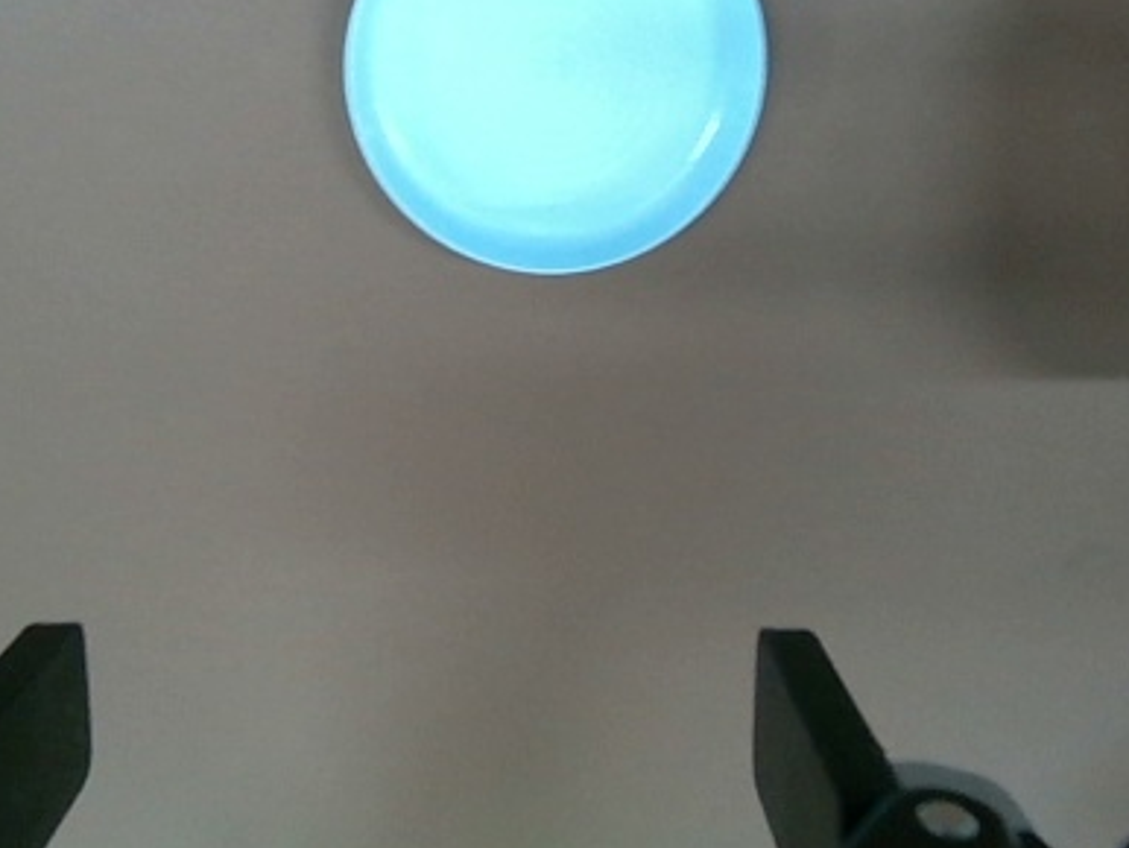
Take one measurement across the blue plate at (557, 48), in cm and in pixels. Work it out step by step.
Physical size ≈ 18.7 cm
Edges: (346, 64), (764, 64)
Size in the image = 764 - 346 = 418 px
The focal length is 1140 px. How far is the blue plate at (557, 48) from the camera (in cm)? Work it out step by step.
Distance = focal length × physical size / size in the image = 1140 × 18.7 / 418 = 51.0 cm
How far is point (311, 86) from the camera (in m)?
0.52
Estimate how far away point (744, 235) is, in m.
0.55
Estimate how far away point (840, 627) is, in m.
0.61
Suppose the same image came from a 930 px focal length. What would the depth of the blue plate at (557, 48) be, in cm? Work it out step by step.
Distance = focal length × physical size / size in the image = 930 × 18.7 / 418 = 41.6 cm
